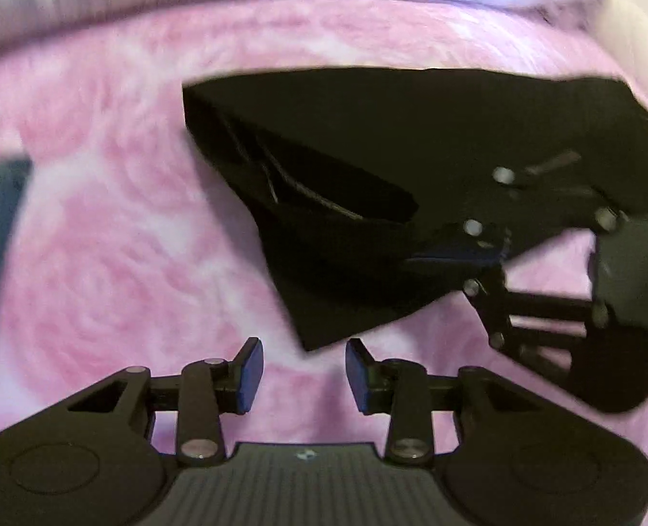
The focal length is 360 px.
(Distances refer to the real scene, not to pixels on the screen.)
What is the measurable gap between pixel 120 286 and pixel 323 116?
0.161m

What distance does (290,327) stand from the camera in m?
0.187

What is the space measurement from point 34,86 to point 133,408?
0.327 m

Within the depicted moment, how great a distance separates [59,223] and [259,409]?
16.3 centimetres

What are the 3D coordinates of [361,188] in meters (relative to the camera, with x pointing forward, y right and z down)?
(0.193, 0.021, -0.041)

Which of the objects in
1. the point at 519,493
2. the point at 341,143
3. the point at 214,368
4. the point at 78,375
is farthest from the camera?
the point at 341,143

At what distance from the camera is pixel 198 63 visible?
26.3cm

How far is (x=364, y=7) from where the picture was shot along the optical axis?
0.380 metres

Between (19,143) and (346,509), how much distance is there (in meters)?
0.309

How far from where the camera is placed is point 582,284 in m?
0.262

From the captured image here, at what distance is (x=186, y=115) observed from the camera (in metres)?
0.214

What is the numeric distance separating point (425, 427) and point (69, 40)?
43.2 cm

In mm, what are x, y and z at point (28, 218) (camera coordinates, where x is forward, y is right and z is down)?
(170, -189, -29)

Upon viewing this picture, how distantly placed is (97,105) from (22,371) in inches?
8.05

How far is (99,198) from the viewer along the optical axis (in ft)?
0.624

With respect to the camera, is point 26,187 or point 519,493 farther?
point 26,187

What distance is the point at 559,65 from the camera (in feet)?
1.717

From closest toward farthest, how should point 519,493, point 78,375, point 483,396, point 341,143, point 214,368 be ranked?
point 519,493
point 483,396
point 214,368
point 78,375
point 341,143

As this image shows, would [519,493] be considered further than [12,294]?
No

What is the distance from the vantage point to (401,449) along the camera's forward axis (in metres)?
0.061

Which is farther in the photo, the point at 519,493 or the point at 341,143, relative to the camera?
the point at 341,143

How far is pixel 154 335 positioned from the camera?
16.7cm

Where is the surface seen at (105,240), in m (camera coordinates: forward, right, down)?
(0.180, -0.127, -0.014)
